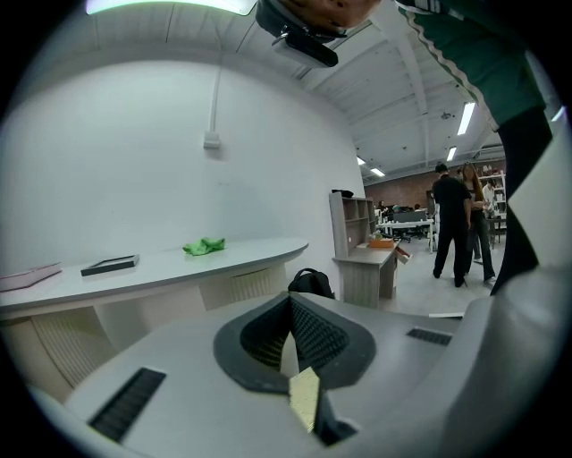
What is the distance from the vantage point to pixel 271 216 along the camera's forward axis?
83.0cm

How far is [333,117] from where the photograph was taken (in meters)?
1.472

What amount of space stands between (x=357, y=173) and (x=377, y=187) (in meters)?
4.539

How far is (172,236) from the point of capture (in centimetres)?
51.4

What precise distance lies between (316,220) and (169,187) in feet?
3.281

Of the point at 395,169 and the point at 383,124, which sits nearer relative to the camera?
the point at 383,124

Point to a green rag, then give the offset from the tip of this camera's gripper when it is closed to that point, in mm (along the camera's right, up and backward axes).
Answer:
[203, 246], offset (-239, 0, -230)

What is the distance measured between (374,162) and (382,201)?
1711 millimetres

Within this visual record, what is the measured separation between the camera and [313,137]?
3.748 ft

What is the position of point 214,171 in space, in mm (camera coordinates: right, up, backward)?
(-383, 302, -645)

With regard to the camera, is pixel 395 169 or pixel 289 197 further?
pixel 395 169

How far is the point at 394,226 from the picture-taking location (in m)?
2.801

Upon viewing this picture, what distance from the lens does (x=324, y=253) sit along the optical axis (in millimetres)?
1127

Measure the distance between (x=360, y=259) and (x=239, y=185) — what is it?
1045mm

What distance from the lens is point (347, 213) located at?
134.4cm

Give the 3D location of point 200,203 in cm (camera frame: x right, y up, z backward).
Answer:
(-42.6, 11.9, -60.1)

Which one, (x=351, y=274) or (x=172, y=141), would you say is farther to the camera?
(x=351, y=274)

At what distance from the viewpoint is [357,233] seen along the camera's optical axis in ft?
4.902
